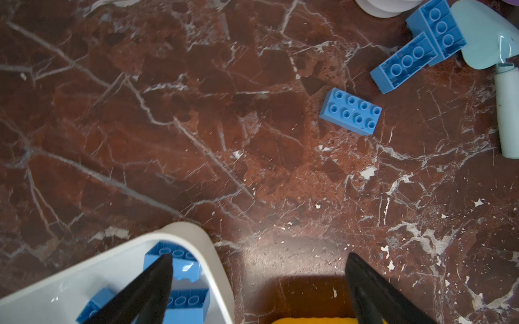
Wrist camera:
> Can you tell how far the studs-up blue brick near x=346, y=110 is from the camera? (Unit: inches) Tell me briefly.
The depth is 8.4 in.
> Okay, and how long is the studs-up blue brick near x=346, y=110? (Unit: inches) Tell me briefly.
I'd say 2.6 in.
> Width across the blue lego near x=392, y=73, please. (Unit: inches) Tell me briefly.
Looks like 1.2 in.
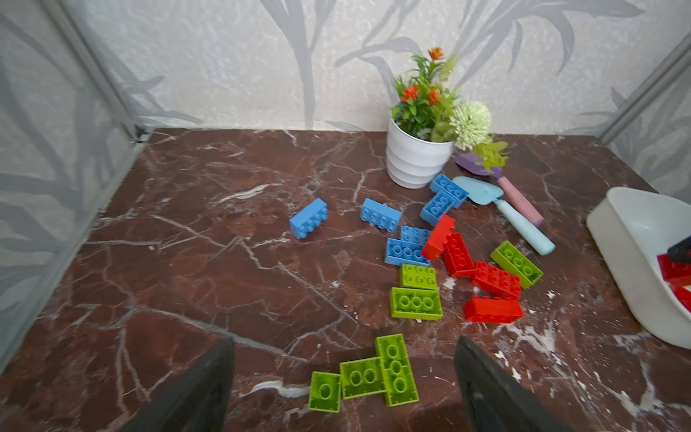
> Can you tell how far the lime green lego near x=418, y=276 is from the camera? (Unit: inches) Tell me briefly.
The depth is 13.8 in.
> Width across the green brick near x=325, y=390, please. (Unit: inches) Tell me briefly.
Looks like 1.3 in.
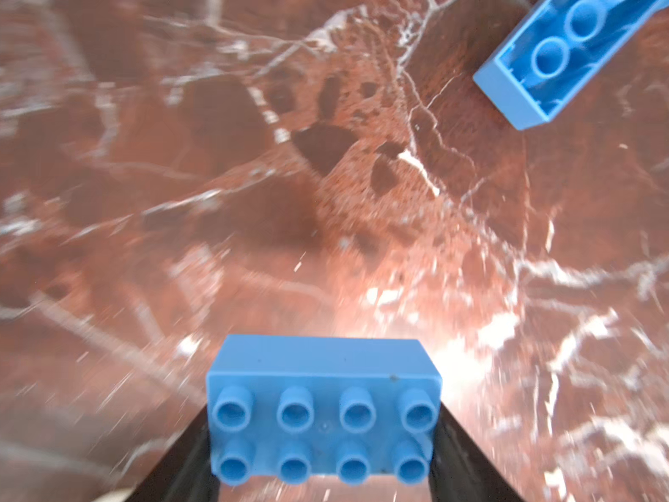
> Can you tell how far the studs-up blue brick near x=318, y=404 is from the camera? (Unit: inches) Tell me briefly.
The depth is 3.0 in.
